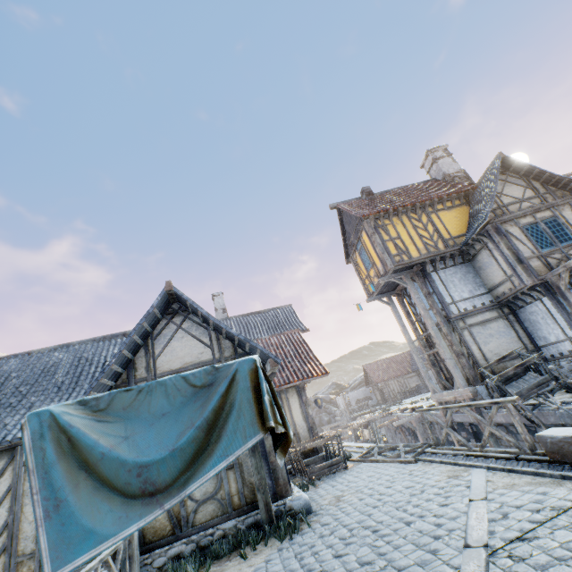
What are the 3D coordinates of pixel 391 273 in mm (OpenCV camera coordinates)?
(5298, -609, 14430)

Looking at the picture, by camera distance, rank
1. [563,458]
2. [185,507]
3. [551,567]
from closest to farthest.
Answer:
[551,567]
[563,458]
[185,507]

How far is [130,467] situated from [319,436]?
369 inches

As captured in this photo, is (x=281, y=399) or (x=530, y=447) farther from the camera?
(x=281, y=399)

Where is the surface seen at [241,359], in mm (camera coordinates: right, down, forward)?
(-703, 1171, 4543)

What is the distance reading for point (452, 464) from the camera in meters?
6.67

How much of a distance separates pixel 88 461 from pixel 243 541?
13.9ft

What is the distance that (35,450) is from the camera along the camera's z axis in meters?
3.62

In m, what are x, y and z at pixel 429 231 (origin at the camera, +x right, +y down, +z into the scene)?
(7.32, -2.76, 14.59)

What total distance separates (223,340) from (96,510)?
527 centimetres

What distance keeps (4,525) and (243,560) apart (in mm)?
5362

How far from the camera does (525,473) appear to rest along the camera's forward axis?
5008 millimetres

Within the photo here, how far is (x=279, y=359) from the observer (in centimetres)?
773

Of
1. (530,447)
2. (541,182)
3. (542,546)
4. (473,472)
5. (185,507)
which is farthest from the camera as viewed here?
(541,182)

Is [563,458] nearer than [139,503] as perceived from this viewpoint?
No

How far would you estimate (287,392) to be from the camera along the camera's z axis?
12.8m

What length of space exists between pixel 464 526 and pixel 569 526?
120cm

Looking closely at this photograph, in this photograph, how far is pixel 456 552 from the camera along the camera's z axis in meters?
3.53

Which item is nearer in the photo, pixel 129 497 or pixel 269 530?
pixel 129 497

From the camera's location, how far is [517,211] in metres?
12.8

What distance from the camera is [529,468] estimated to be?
5152mm

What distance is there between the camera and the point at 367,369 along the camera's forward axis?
139 feet

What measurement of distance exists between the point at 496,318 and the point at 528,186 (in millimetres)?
6300
